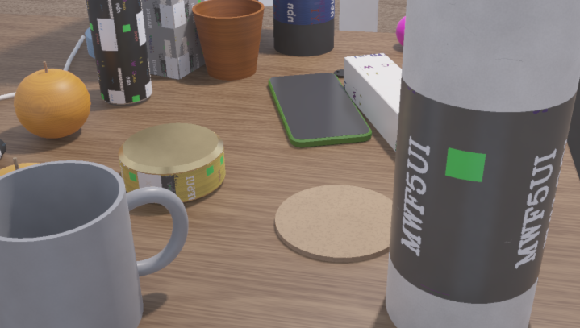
I'm checking: the mug at (69, 268) further than 87 cm from the camera?

No

Tell me the distance from the viewpoint to the coaster at (335, 223). Round it.

Approximately 50 cm

Which one is closer up, the can at (118, 34) or the spot at pixel (381, 253)?

The spot at pixel (381, 253)

Does the camera see the spot at pixel (256, 222) from a shorter distance than the spot at pixel (478, 293)?

No

How far away does the spot at pixel (462, 258) sit from the point where this was shot? Round it.

Approximately 36 cm

camera to the spot at pixel (353, 20) distance pls
Round it.

Approximately 228 cm

Calculate the distance from the mug at (69, 268) to the can at (118, 34). Round it.

Approximately 36 cm

what is distance of the spot at pixel (64, 26) to the camera
Round it.

Approximately 94 cm

